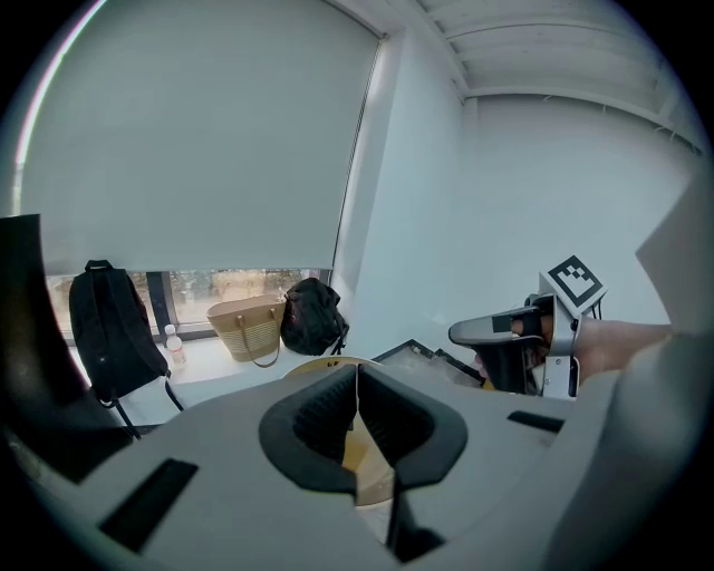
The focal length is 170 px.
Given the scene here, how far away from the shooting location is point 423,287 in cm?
147.4

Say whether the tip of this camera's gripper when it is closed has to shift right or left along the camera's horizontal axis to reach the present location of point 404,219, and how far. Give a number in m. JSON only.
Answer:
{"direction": "right", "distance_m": 0.302}

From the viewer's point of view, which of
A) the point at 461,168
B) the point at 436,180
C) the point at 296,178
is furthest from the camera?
the point at 461,168

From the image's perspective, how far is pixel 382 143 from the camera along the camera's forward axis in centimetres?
73.2

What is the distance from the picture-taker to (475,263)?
1.344m

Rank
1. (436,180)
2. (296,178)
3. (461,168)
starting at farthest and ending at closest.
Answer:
(461,168)
(436,180)
(296,178)

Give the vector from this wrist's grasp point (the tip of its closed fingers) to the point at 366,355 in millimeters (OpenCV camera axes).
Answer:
(81, 500, 1128)

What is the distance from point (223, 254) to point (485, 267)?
1866 mm

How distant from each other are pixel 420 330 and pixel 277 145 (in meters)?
1.963

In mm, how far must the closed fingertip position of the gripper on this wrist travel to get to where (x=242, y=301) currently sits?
812

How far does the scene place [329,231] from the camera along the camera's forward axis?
96.0 cm

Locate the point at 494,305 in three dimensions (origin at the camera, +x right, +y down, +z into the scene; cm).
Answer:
(124.1, 19.3, 124.7)

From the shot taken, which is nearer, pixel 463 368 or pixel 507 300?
pixel 507 300

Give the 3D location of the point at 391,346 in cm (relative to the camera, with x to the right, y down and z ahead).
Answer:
(32.8, 57.5, 146.9)

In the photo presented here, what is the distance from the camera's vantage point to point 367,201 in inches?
33.07

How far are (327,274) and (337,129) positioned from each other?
881mm

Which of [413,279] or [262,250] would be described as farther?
[413,279]

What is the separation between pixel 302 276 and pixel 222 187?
777mm

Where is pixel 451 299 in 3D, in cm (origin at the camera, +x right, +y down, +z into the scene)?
(94.6, 15.8, 152.7)

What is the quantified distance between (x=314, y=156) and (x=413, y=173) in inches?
23.82

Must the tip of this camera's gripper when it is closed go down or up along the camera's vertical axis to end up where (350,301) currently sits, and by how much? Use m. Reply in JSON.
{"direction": "down", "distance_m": 0.054}

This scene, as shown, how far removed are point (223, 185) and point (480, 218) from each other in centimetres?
184.3

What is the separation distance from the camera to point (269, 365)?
0.722 metres

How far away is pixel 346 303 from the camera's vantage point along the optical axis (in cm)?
101.0

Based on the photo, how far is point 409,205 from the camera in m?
0.994

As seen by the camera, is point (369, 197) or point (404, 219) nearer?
point (369, 197)

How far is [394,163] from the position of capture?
2.628 ft
